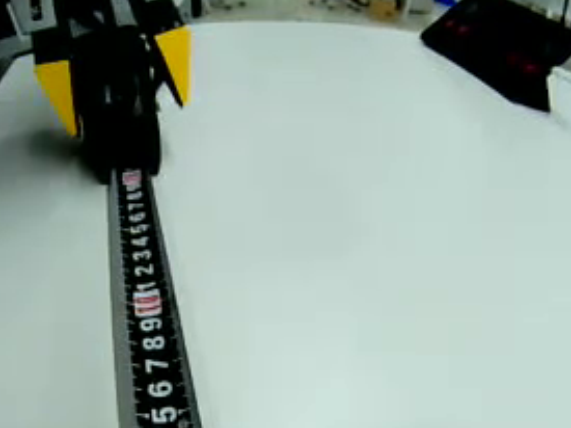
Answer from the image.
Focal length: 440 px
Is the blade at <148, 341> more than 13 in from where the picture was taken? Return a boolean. false
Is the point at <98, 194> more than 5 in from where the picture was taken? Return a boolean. true
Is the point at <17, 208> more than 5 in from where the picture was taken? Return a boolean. true
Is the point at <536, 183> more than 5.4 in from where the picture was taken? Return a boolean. true
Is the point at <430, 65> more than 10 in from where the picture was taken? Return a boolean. true
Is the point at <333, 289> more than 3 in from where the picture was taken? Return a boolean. true
